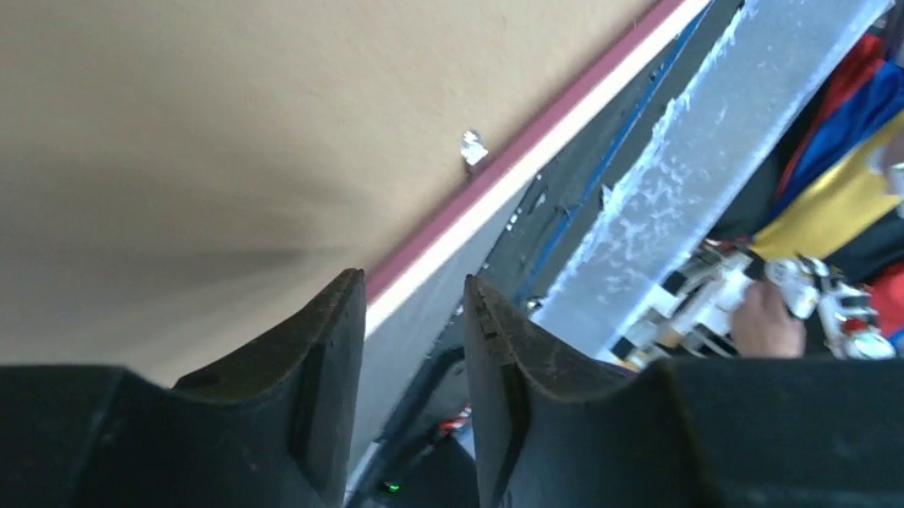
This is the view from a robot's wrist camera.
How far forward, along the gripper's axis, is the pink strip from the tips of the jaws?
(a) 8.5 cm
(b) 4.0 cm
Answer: b
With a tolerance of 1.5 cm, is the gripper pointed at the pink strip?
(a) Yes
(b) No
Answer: b
